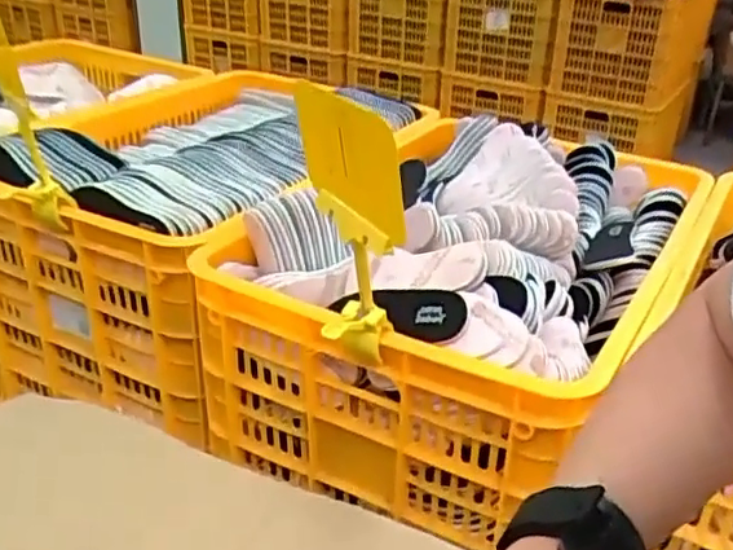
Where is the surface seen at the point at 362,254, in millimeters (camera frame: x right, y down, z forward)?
(-3, -16, 618)

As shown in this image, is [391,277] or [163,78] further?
[163,78]

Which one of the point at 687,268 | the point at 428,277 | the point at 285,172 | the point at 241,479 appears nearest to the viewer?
the point at 241,479

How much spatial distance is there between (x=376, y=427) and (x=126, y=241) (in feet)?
1.093

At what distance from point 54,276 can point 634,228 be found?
704 millimetres

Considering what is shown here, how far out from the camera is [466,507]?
2.304 feet

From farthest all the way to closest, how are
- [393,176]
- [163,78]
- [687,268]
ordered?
1. [163,78]
2. [687,268]
3. [393,176]

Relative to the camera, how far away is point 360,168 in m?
0.539

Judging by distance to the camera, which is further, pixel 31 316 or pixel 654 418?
pixel 31 316

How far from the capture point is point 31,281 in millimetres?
961

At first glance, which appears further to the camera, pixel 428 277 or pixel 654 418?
pixel 428 277

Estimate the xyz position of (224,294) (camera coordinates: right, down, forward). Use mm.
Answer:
(-132, 18, 731)

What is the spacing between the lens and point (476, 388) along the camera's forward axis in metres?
0.623

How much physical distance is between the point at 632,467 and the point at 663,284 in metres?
0.470

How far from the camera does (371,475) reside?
748mm

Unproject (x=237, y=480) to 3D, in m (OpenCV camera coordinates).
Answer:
(-0.096, 0.154, 0.583)

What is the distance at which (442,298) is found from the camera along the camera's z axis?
2.148 feet

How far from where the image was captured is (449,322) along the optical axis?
64.7 cm

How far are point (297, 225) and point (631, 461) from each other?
21.31 inches

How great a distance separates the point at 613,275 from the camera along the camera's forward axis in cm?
91.7

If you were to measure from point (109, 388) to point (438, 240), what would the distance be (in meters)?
0.472

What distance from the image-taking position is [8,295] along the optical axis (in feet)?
3.299

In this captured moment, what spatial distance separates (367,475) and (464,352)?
7.59 inches
